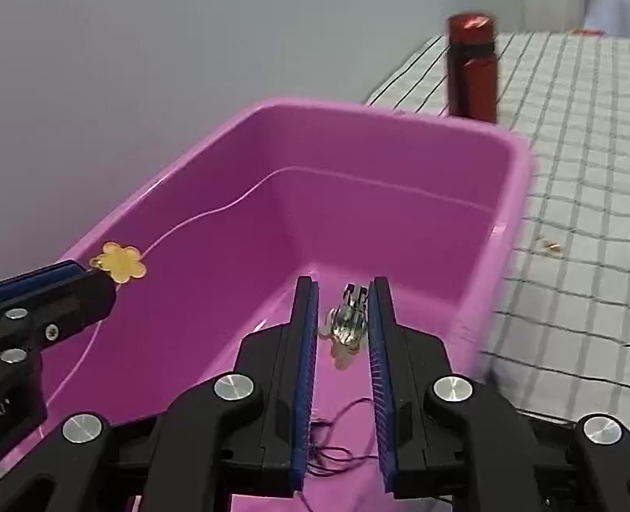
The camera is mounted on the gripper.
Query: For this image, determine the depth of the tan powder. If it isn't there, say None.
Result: None
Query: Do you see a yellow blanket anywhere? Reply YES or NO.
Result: NO.
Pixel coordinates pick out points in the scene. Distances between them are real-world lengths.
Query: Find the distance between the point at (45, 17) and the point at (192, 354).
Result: Best guess: 305 millimetres.
